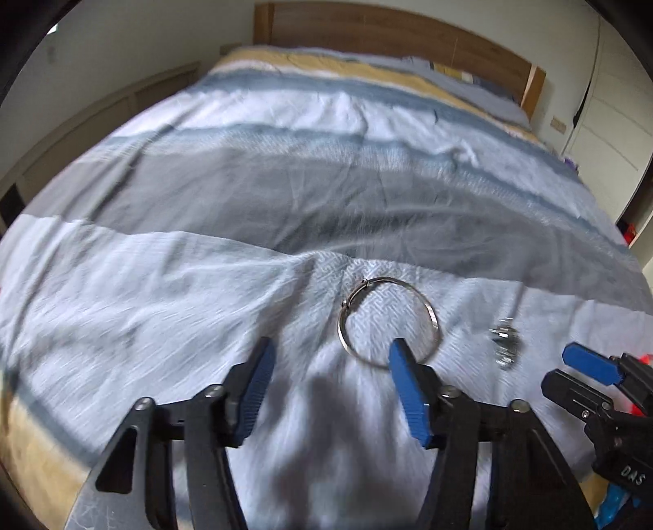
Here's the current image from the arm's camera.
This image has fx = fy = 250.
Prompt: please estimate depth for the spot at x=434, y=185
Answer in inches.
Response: The spot at x=434, y=185 sits about 10.8 in away.

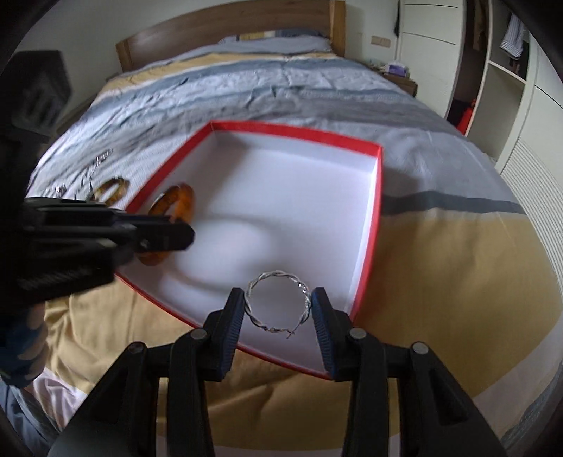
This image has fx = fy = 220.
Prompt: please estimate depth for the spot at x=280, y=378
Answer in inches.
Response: The spot at x=280, y=378 sits about 4.6 in away.

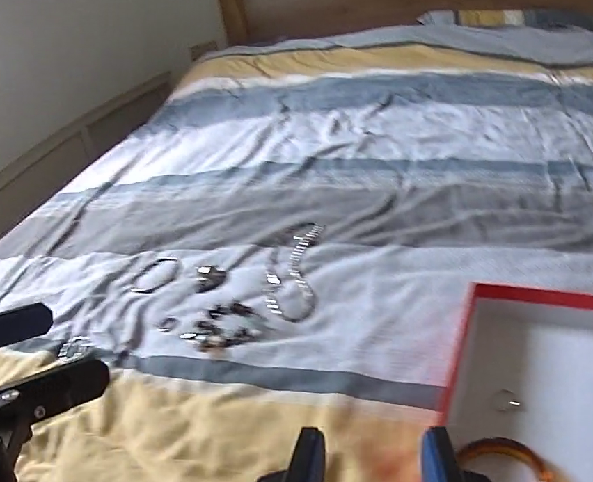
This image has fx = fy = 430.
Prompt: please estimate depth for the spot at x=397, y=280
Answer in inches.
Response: The spot at x=397, y=280 sits about 16.6 in away.

